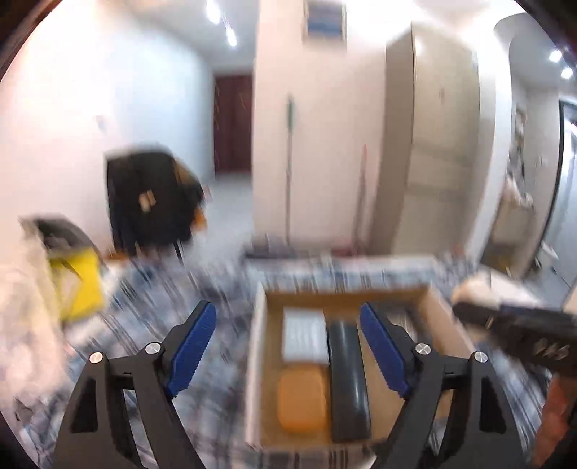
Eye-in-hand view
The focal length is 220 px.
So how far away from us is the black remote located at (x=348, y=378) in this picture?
About 0.184 m.
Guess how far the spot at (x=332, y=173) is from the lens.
Looks like 1.530 m.
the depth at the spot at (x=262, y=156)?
Approximately 1.488 m.
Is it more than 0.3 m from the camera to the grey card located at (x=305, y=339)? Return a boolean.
false
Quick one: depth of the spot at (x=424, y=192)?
1.097 m.
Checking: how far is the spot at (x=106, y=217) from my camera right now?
It's 1.385 m away.
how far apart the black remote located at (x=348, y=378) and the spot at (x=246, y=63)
I get 4.567 m.
